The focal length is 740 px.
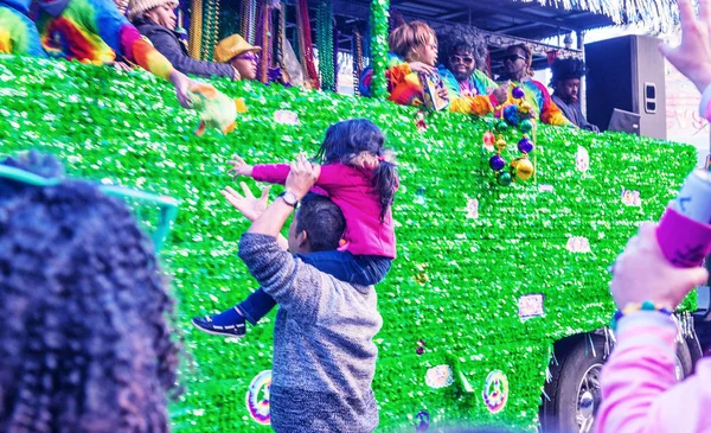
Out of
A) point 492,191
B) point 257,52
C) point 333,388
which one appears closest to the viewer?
point 333,388

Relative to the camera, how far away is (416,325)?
4.33 m

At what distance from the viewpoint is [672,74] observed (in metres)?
15.3

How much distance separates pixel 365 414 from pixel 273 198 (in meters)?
1.44

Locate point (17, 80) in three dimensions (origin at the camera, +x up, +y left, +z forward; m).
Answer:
(0.53, 1.33, 2.90)

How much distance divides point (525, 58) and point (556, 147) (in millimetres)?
1859

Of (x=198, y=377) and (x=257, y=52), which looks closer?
(x=198, y=377)

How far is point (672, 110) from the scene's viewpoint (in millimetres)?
16578

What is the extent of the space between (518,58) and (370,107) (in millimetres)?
3032

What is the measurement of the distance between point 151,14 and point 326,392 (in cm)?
262

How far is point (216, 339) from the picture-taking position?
136 inches

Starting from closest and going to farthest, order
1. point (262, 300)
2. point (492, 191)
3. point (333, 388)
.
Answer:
point (333, 388) < point (262, 300) < point (492, 191)

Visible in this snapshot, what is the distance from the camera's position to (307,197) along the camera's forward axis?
292 centimetres

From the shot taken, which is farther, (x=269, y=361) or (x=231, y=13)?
(x=231, y=13)

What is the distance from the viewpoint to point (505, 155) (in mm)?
4969

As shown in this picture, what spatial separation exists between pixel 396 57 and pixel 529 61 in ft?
7.66

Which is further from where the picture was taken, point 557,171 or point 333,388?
point 557,171

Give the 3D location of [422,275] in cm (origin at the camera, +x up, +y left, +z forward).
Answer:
(-35, -40, 439)

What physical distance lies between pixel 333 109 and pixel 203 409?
1700mm

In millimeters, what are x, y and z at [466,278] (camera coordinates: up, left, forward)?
(-388, -698, 4664)

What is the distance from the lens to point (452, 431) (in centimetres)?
107

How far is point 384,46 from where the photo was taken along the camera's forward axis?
4457mm

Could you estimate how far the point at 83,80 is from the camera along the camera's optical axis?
309cm
